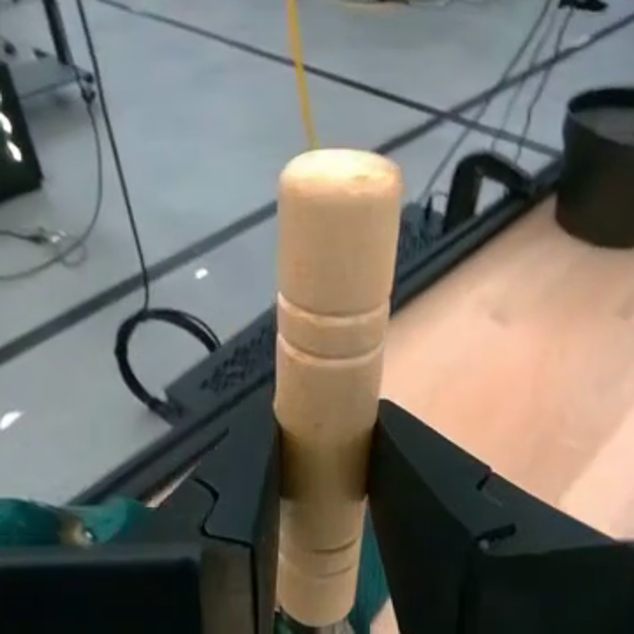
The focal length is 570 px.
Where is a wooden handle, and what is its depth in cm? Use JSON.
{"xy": [340, 184], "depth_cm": 7.9}
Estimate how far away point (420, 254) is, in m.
0.449
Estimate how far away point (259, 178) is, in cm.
227.7
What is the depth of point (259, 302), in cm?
173.5
